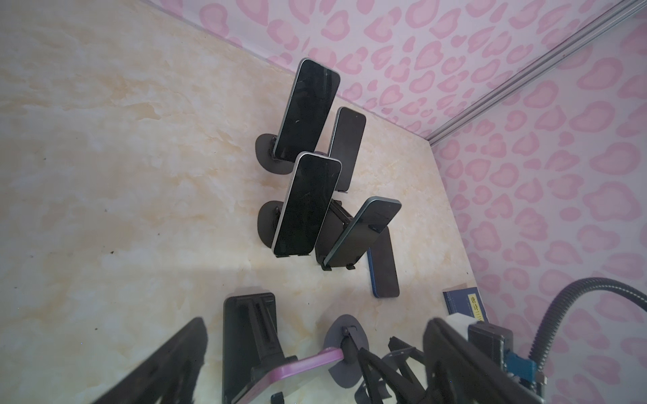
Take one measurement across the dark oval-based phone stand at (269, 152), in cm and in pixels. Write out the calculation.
True size ≈ 8.2 cm
Endpoints: (259, 136), (284, 174)
Size in the image = √((284 - 259)² + (174 - 136)²) = 45 px
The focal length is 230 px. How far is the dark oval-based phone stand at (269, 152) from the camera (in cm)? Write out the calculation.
Distance from the camera = focal length · true size / size in the image = 230 · 8.2 / 45 = 41.9 cm
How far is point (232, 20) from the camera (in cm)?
47.4
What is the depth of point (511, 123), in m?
0.693
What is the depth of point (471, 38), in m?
0.564
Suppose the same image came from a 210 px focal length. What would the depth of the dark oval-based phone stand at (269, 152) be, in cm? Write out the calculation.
Distance from the camera = focal length · true size / size in the image = 210 · 8.2 / 45 = 38.3 cm
